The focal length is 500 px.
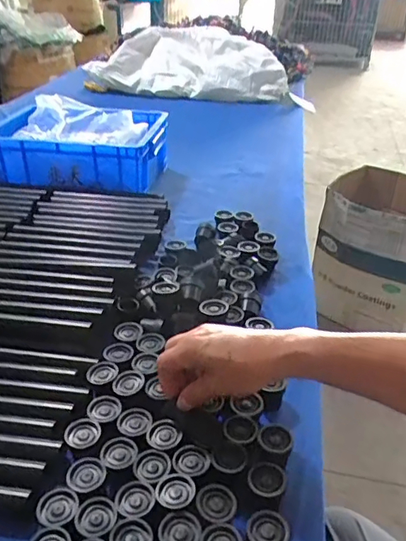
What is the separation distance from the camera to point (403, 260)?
1.505 m

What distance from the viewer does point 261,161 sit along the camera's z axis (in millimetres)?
1138

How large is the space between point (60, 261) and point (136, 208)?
0.193 metres

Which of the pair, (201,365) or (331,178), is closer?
(201,365)

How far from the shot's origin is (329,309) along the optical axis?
170.8 centimetres

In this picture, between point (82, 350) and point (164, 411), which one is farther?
point (82, 350)

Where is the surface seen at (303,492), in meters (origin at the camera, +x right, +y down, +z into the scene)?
(0.092, 0.203, 0.452)

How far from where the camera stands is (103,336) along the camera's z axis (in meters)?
0.616

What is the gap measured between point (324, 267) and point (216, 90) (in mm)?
662

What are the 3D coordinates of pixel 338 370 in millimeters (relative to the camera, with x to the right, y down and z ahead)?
(120, 89, 441)

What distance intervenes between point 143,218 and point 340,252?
92.8 cm

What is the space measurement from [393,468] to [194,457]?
3.316ft

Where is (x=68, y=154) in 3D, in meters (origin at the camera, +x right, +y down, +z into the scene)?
(-0.248, -0.214, 0.928)

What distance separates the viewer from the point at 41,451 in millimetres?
486

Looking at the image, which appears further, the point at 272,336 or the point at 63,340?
the point at 63,340

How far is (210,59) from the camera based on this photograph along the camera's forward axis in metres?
1.501

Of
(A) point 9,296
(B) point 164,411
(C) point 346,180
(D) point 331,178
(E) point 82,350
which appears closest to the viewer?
(B) point 164,411

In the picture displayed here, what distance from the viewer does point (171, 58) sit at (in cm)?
157.2

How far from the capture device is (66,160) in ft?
3.070

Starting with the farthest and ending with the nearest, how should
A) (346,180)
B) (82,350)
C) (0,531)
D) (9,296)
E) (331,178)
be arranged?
(331,178) → (346,180) → (9,296) → (82,350) → (0,531)

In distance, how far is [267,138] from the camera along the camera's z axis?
4.190ft

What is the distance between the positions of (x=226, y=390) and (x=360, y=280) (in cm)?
123.1

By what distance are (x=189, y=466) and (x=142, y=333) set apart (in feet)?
0.664
